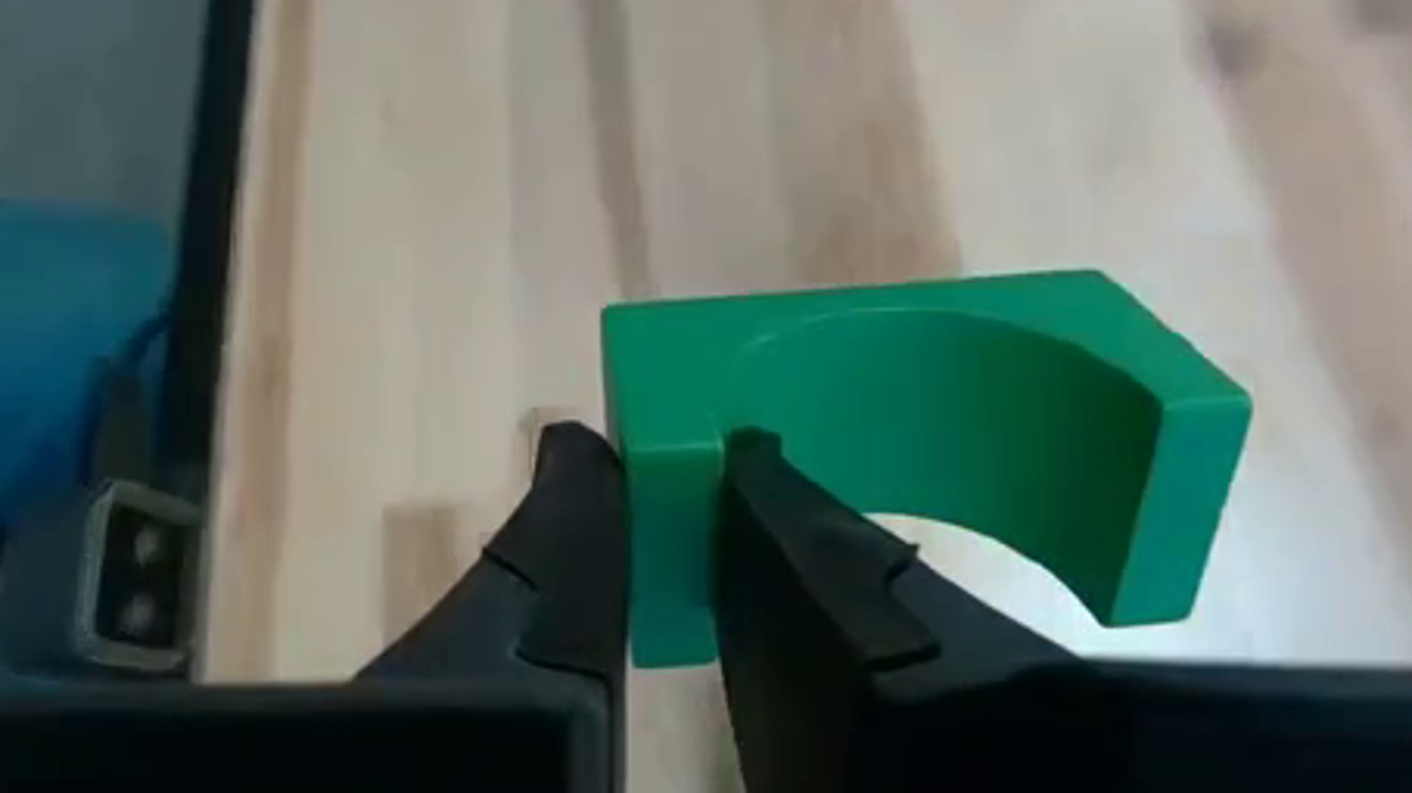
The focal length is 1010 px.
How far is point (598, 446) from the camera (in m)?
0.101
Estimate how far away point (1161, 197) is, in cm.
29.5
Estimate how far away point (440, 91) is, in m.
0.358
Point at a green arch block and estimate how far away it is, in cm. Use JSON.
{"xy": [996, 405], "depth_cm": 11.4}
